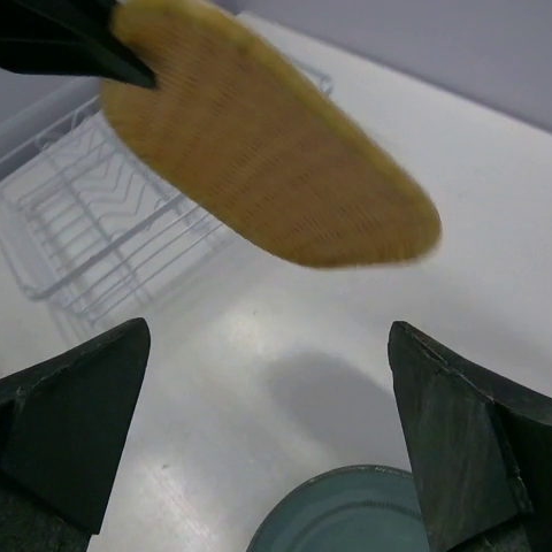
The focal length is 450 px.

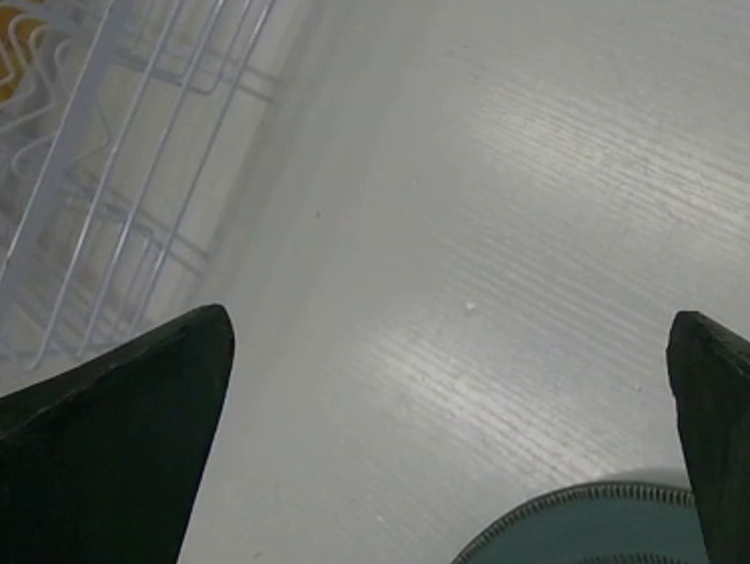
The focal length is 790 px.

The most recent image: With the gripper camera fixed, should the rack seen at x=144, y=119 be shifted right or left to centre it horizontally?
Right

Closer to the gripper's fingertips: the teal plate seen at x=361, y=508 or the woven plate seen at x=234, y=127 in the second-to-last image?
The woven plate

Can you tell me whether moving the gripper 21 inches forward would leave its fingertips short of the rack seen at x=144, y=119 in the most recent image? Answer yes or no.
No

